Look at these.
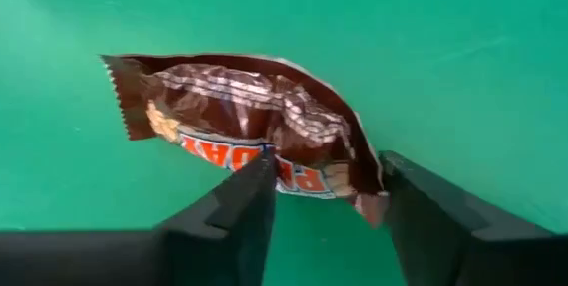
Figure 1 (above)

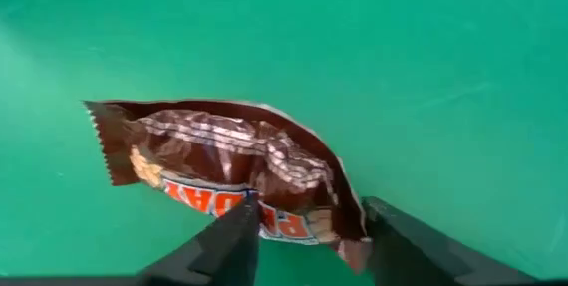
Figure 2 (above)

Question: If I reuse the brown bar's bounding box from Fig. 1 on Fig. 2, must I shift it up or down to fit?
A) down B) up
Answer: A

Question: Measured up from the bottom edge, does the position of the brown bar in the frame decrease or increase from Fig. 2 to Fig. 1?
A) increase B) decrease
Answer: A

